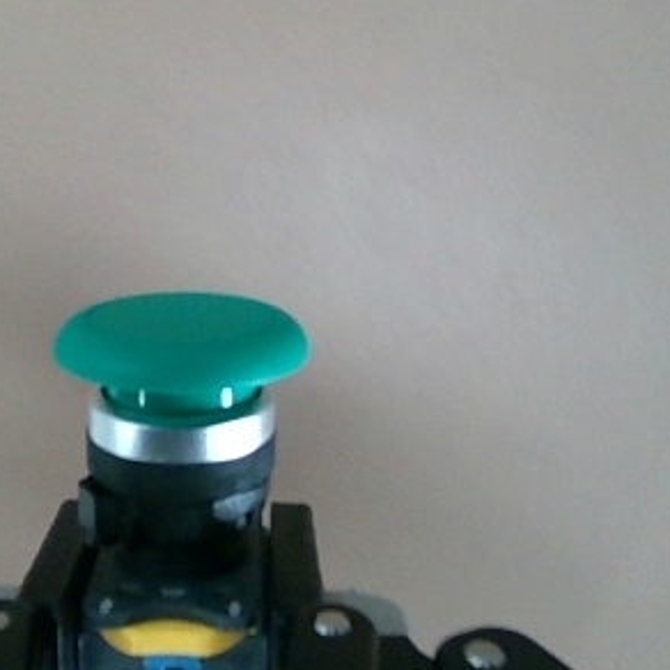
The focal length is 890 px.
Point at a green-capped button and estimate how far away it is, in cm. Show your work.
Position in the image: (175, 356)
Edge pixels: (56, 357), (306, 357)
Size in pixels = 306 - 56 = 250 px
Actual size ≈ 3.9 cm
Depth = focal length × actual size / size in pixels = 890 × 3.9 / 250 = 13.9 cm
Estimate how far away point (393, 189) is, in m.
0.41
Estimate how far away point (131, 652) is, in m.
0.12
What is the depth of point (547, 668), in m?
0.11
